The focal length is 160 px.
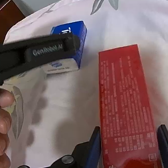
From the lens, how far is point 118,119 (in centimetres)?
11.2

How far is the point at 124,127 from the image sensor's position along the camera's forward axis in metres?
0.106

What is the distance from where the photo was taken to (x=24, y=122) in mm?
205

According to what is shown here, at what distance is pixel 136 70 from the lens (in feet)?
0.422

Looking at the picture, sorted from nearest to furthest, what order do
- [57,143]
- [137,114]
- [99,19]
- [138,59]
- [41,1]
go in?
[137,114]
[138,59]
[57,143]
[99,19]
[41,1]

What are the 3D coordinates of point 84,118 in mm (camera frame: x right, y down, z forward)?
(-1, 35, 157)

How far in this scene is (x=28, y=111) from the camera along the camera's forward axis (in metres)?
0.212

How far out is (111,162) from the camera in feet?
0.312

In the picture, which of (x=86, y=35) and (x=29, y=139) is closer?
(x=29, y=139)

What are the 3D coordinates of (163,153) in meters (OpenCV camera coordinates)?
(0.048, 0.045, 0.083)

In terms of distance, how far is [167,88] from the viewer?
0.125 m

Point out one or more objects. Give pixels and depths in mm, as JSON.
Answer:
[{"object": "long red box", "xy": [129, 123], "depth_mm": 107}]

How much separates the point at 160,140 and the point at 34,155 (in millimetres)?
145

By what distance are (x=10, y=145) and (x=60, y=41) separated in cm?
17.4

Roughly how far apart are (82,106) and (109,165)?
0.079 metres

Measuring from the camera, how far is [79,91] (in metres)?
0.178

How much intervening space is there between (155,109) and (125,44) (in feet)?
0.293

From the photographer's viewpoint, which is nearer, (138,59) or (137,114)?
(137,114)
